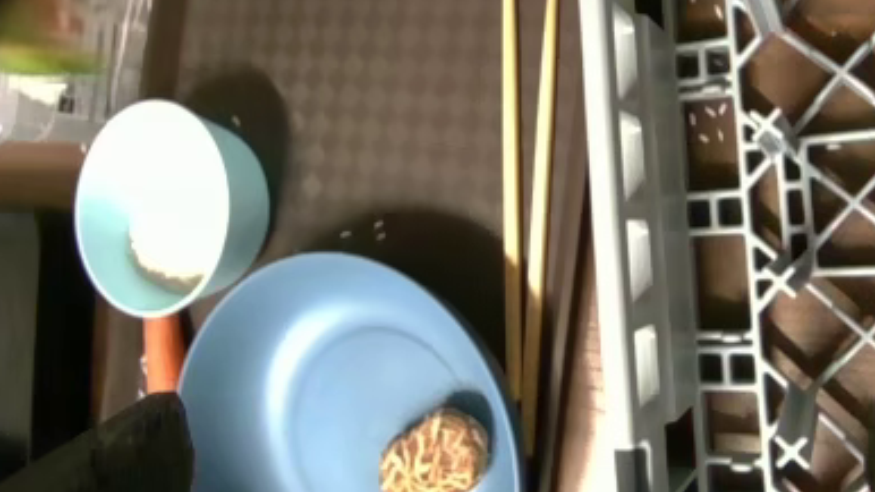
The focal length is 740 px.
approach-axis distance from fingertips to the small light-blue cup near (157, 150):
33 centimetres
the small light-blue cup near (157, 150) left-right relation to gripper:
Left
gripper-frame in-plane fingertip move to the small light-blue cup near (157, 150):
Left by 22 centimetres, then down by 9 centimetres
